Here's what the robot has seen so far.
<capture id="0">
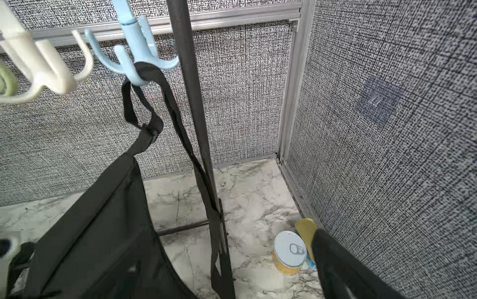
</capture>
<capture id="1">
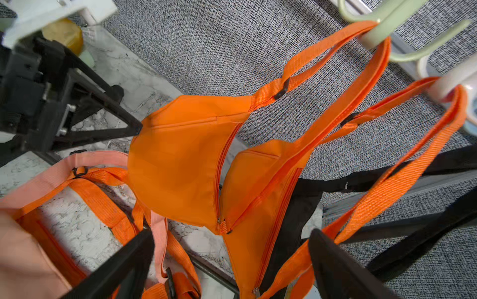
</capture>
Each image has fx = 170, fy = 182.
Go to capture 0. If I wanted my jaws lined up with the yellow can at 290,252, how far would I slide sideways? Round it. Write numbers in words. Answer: Thirteen centimetres right.
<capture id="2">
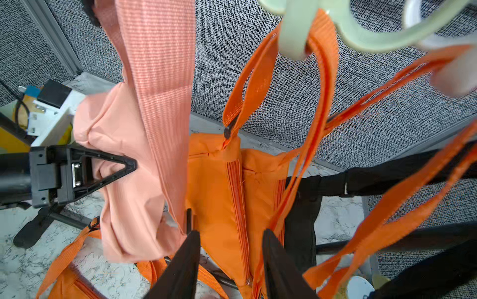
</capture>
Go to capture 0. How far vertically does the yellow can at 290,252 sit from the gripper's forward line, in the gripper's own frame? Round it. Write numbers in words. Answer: Thirty centimetres down.
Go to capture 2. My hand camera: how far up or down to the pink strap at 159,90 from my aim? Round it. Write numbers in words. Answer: Seven centimetres up.
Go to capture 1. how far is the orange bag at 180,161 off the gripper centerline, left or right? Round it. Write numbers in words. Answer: Seven centimetres left.
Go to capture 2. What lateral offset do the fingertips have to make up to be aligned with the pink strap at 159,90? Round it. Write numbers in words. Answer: Four centimetres left.
